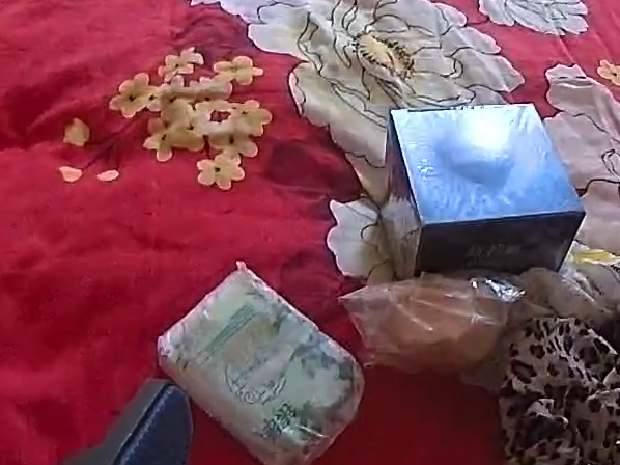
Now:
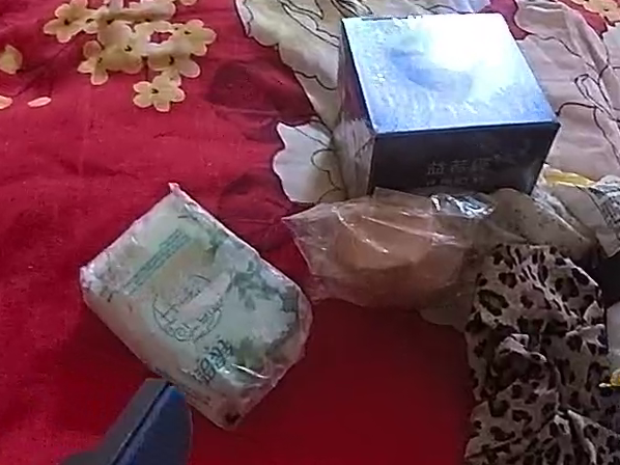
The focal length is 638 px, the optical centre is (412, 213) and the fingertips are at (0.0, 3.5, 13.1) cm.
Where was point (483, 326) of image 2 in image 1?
[514, 392]
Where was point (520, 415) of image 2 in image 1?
out of view
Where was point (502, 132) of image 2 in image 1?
[534, 220]
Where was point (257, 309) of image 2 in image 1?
[317, 377]
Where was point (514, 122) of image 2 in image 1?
[545, 212]
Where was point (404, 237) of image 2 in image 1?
[446, 317]
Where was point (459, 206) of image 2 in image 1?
[495, 288]
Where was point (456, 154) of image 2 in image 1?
[493, 239]
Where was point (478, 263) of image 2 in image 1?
[511, 334]
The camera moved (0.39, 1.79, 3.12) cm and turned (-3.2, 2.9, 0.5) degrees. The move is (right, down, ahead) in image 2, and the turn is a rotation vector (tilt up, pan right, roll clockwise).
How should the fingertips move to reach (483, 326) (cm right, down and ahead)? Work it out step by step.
In image 1: (514, 392)
Lens distortion: too large to triangulate
Depth by eye ≈ 22.4 cm
Right of the camera = (x − centre x) × depth ÷ focal length = (483 − 412) × 22.4 ÷ 638 = 2.5 cm
Down from the camera = (y − centre y) × depth ÷ focal length = (326 − 213) × 22.4 ÷ 638 = 4.0 cm
From the fingertips = (right, down, depth) − fingertips = (2.5, 4.0, 22.4) − (0.0, 3.5, 13.1) = (2.5, 0.5, 9.3) cm
Would closing now pinch that exact spot? no
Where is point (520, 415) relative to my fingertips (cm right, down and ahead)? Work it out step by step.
In image 1: out of view, so can't triangulate
Depth by eye ≈ 21.3 cm
Right of the camera ≈ 3.8 cm
Down from the camera ≈ 7.0 cm
From the fingertips = (right, down, depth) − fingertips = (3.8, 7.0, 21.3) − (0.0, 3.5, 13.1) = (3.8, 3.5, 8.2) cm
Would closing now pinch that exact spot? no
